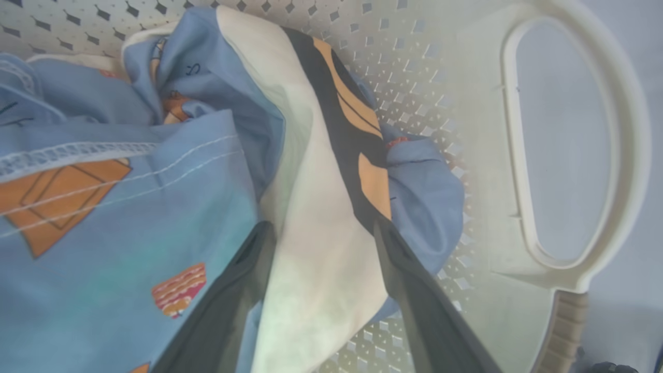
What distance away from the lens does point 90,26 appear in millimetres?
101

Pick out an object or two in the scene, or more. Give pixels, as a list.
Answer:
- blue-and-cream printed clothes (103, 217)
